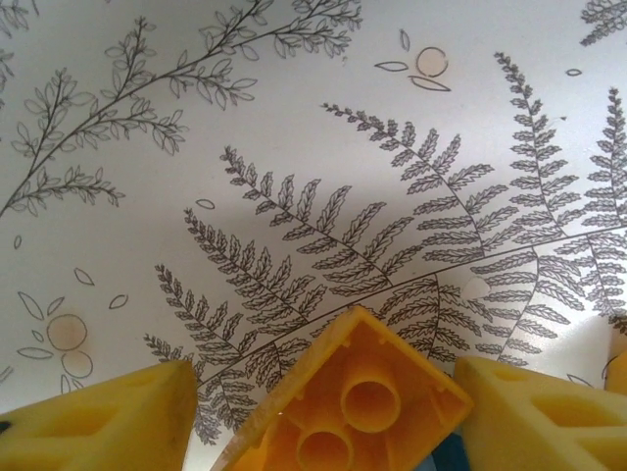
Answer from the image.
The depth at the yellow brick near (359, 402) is three inches.
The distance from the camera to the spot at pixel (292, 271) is four inches.
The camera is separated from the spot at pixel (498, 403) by three inches.
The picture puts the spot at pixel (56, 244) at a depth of four inches.
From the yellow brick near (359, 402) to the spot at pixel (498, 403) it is one inch.
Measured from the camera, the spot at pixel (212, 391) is four inches away.
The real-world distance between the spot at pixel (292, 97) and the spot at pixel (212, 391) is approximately three inches.
